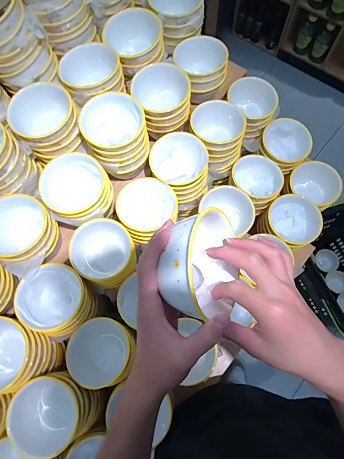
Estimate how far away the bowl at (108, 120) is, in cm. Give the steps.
Endpoints: (78, 121), (145, 121)
Physical size ≈ 12.6 cm
Size in the image = 145 - 78 = 67 px
Focal length ≈ 300 px
Depth = focal length × physical size / size in the image = 300 × 12.6 / 67 = 56.4 cm
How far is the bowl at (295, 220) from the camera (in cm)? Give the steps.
Endpoints: (268, 220), (323, 220)
Physical size ≈ 12.5 cm
Size in the image = 323 - 268 = 55 px
Depth = focal length × physical size / size in the image = 300 × 12.5 / 55 = 68.2 cm
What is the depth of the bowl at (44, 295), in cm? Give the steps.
Endpoints: (50, 263), (50, 336)
Physical size ≈ 13.3 cm
Size in the image = 336 - 263 = 73 px
Depth = focal length × physical size / size in the image = 300 × 13.3 / 73 = 54.7 cm
